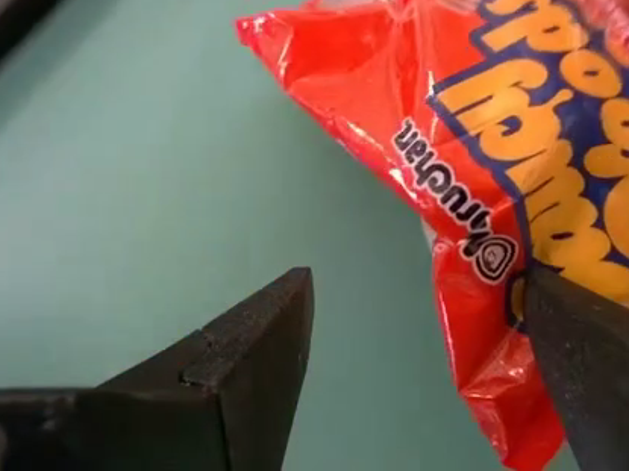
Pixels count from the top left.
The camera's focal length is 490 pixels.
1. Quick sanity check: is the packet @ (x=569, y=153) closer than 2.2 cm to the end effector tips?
No
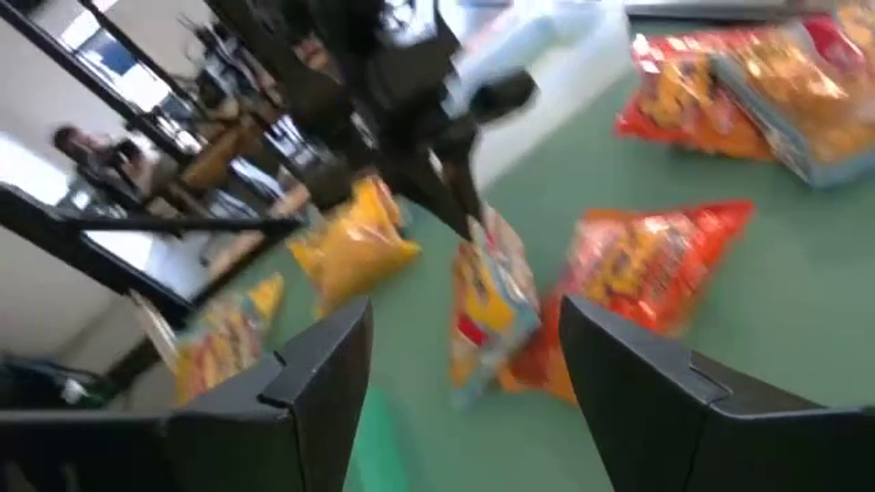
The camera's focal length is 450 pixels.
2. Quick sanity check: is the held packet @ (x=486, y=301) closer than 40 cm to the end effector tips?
Yes
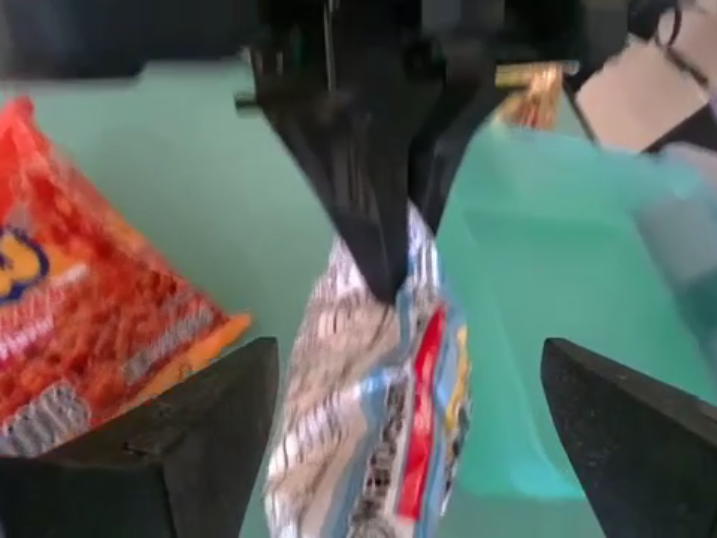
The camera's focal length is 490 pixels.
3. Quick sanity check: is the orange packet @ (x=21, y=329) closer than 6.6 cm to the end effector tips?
No
